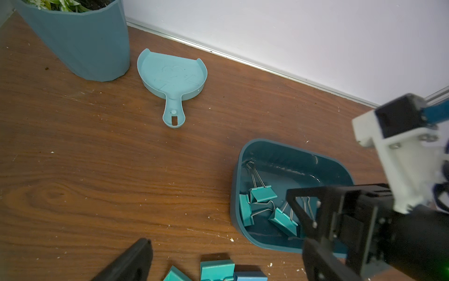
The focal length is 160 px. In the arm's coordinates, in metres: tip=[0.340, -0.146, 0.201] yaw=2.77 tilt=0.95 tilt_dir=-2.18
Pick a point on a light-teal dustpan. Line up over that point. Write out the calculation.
Light-teal dustpan: at (173, 77)
Where the gripper would land: (188, 233)
Offset right in the picture ~ -0.062 m
Offset up in the picture ~ 0.289 m
Picture right, in the arm's axes = (cos(yaw), sin(yaw)) = (cos(2.77), sin(2.77)) = (-0.932, 0.363)
Picture up, in the arm's axes = (-sin(yaw), cos(yaw)) = (-0.363, -0.932)
Move = offset right * picture right + offset up * picture up = -0.062 * (-0.932, 0.363) + 0.289 * (-0.363, -0.932) = (-0.047, -0.292) m
Goal = tip + move = (0.340, -0.146) + (-0.047, -0.292) = (0.293, -0.438) m
Length of the move = sqrt((-0.047)**2 + (-0.292)**2) = 0.296 m
Already lined up (within 0.02 m)? 0.296 >= 0.02, so no
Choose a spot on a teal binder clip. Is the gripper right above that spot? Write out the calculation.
Teal binder clip: at (284, 223)
Where the gripper would land: (188, 233)
Offset right in the picture ~ 0.173 m
Offset up in the picture ~ 0.016 m
Picture right, in the arm's axes = (cos(yaw), sin(yaw)) = (cos(2.77), sin(2.77)) = (-0.932, 0.363)
Picture up, in the arm's axes = (-sin(yaw), cos(yaw)) = (-0.363, -0.932)
Move = offset right * picture right + offset up * picture up = 0.173 * (-0.932, 0.363) + 0.016 * (-0.363, -0.932) = (-0.167, 0.048) m
Goal = tip + move = (0.340, -0.146) + (-0.167, 0.048) = (0.173, -0.098) m
Length of the move = sqrt((-0.167)**2 + 0.048**2) = 0.174 m
Lined up (within 0.02 m)? 0.174 >= 0.02, so no
